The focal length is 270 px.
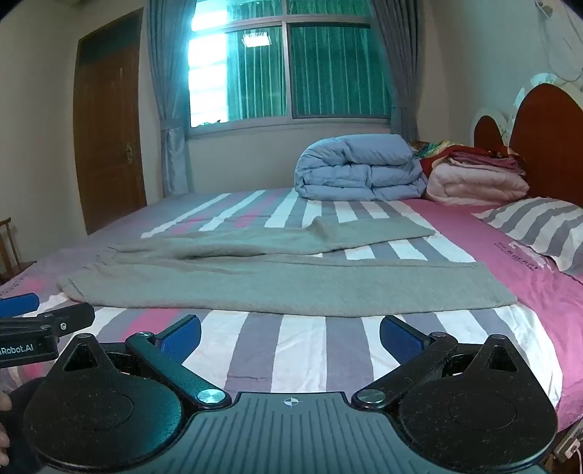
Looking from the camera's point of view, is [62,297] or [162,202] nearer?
[62,297]

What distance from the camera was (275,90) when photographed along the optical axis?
5.825 feet

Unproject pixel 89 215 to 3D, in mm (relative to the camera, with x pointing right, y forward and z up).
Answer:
(-1943, 2045, 339)

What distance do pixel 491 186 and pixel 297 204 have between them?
83.2cm

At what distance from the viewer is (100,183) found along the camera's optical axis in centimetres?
192.4

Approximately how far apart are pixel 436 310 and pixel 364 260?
7.54 inches

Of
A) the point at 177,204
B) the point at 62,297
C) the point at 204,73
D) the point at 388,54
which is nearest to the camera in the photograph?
the point at 62,297

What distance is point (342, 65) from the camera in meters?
1.681

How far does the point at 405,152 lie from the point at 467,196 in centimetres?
32.1

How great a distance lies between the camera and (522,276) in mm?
375

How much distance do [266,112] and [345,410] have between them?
2093mm

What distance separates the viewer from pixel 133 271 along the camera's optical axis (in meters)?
0.476

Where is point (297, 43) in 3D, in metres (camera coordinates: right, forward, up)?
(0.036, 1.629, 1.574)

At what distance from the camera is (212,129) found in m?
1.816

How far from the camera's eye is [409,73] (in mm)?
1505

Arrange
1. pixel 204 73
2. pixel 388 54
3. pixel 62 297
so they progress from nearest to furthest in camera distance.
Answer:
pixel 62 297 → pixel 388 54 → pixel 204 73

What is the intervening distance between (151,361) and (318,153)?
106.9 cm

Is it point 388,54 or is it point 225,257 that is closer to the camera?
point 225,257

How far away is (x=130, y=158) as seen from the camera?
6.072ft

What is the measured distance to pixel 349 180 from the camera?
3.414 ft

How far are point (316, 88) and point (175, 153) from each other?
3.714ft

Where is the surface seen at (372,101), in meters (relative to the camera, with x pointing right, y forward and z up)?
(0.607, 1.763, 1.128)

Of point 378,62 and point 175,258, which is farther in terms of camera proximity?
point 378,62
